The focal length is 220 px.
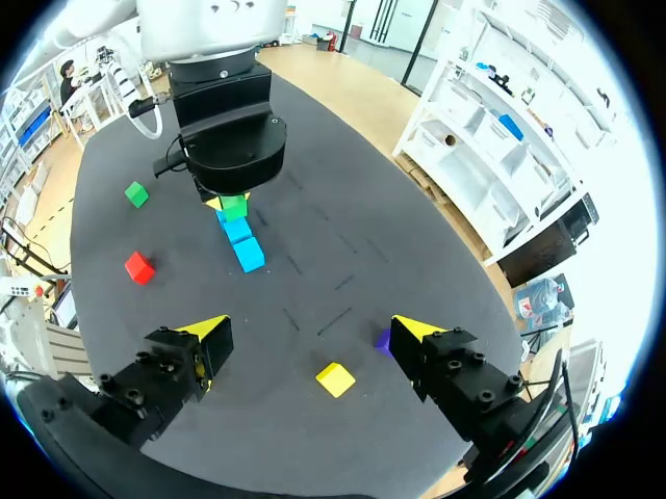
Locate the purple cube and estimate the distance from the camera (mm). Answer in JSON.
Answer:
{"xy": [383, 341], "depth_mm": 248}

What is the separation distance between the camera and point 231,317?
0.802 ft

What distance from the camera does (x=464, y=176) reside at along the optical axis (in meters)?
1.367

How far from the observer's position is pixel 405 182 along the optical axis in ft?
1.312

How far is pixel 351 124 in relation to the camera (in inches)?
67.02

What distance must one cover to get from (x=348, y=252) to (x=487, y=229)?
1427mm

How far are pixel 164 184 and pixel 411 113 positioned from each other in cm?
259.8

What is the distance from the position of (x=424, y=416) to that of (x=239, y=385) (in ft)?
0.836

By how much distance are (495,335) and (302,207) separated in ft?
1.385

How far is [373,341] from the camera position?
0.258 meters

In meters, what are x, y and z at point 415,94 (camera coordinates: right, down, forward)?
(1.421, -2.199, 2.476)

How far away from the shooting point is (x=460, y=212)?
140.7 centimetres

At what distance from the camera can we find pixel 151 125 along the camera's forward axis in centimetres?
38.2

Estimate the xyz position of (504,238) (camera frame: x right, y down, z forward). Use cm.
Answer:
(131.5, -2.9, 115.8)

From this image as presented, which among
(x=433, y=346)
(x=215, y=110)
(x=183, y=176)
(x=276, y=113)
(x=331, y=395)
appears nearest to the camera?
(x=433, y=346)

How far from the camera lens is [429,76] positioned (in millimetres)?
2126

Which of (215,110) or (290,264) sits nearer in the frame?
(215,110)

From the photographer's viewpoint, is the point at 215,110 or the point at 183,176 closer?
the point at 215,110
